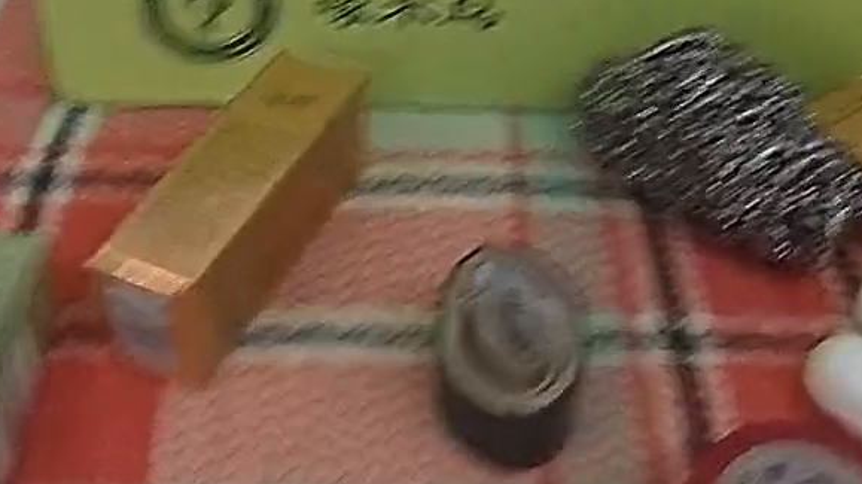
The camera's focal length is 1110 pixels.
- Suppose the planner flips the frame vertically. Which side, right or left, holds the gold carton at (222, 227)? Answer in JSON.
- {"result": "left"}
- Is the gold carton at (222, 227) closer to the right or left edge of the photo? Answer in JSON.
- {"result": "left"}
